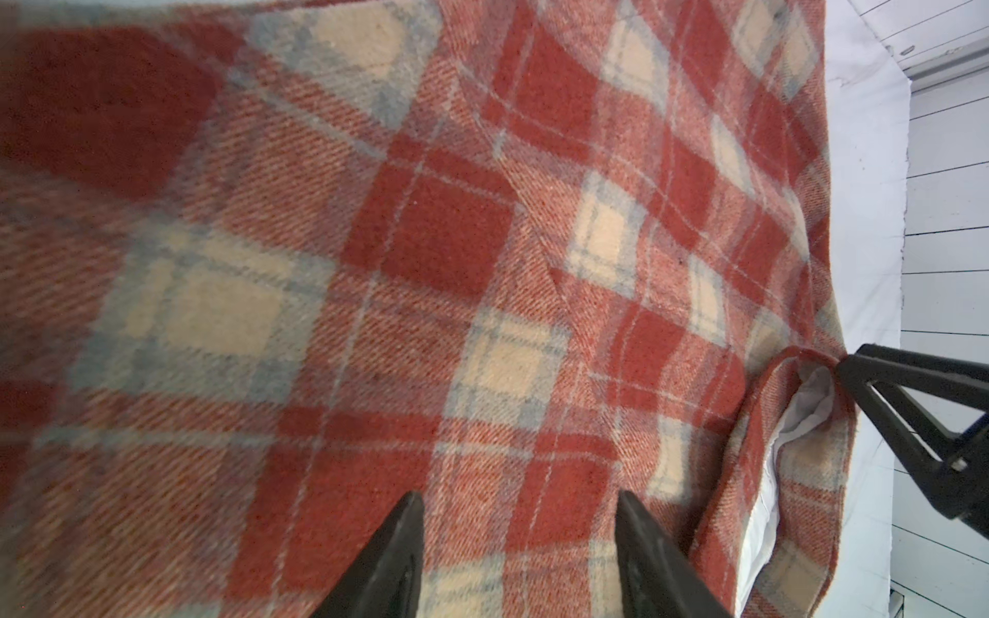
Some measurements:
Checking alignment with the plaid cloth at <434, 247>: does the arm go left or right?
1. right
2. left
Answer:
2.
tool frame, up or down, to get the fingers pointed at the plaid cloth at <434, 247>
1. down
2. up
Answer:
2.
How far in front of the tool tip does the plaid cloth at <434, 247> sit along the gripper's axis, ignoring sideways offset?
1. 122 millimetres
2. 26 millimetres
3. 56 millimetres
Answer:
3.
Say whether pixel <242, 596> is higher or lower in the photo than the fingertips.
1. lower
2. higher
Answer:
1.
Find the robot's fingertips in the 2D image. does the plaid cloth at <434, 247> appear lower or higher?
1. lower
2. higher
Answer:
2.
